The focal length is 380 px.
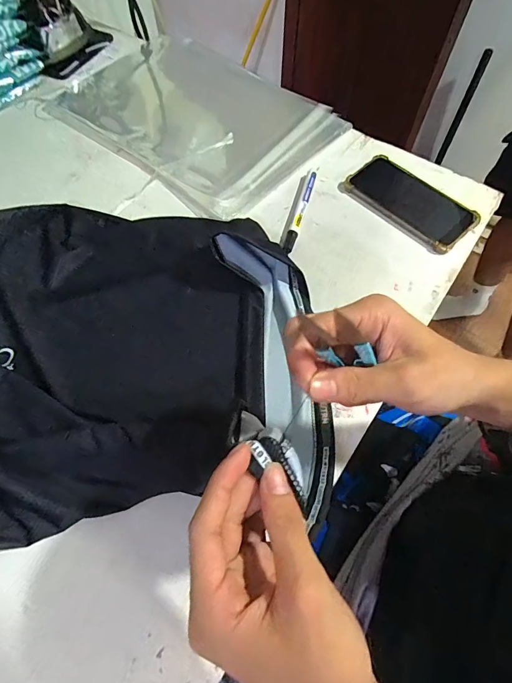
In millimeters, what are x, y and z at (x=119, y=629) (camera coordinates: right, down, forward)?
(-111, 236, 311)

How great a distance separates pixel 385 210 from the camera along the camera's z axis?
492mm

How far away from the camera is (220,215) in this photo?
0.49 meters

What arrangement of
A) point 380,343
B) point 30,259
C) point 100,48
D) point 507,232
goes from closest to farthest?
point 380,343 → point 30,259 → point 100,48 → point 507,232

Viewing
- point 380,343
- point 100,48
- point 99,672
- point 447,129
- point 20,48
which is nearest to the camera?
point 380,343

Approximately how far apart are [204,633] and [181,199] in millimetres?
481

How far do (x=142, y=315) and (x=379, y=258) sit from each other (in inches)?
11.57

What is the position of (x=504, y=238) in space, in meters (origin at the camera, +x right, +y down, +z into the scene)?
(0.738, -0.304, 1.127)

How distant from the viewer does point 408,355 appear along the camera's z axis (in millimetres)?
219

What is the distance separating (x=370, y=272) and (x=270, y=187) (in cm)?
17.9

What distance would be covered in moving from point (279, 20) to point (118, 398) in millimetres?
1713

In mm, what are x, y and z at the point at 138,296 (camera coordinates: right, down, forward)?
(-139, -53, 451)

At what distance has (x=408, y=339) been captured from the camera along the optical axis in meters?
0.22

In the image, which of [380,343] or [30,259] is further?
[30,259]

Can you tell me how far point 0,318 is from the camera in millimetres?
431

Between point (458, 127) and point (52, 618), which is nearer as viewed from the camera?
point (52, 618)

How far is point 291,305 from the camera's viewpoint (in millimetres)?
436

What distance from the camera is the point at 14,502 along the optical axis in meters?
0.33

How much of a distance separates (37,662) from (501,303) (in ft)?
5.33

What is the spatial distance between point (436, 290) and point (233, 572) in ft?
1.26

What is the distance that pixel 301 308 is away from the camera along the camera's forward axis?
0.43 meters

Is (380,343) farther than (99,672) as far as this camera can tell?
No

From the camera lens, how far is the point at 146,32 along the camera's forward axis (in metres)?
0.68
